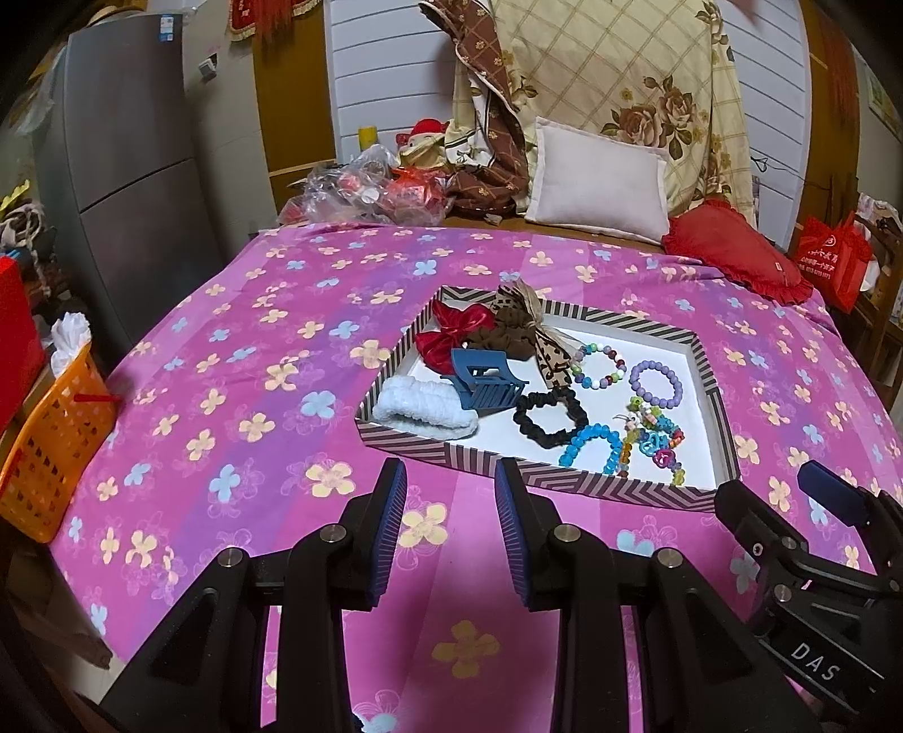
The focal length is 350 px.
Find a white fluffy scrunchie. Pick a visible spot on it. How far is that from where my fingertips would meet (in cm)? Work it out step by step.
Where the fingertips would meet: at (451, 469), depth: about 13.1 cm
White fluffy scrunchie: at (412, 405), depth: about 27.4 cm
Ahead = object depth - fingertip depth = 27.4 - 13.1 = 14.3 cm
Right of the fingertips: about -3.1 cm
Down from the fingertips: about -1.4 cm
Distance = sqrt(ahead^2 + right^2 + down^2) = sqrt(14.3^2 + (-3.1)^2 + (-1.4)^2) = 14.7 cm
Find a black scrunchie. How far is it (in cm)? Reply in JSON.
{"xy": [565, 395], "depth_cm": 31.1}
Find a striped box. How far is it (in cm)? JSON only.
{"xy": [628, 489], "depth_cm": 22.5}
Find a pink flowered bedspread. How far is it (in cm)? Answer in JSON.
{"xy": [233, 444], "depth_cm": 29.7}
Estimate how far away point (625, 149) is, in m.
0.768
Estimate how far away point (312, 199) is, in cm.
72.9
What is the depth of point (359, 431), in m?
0.280
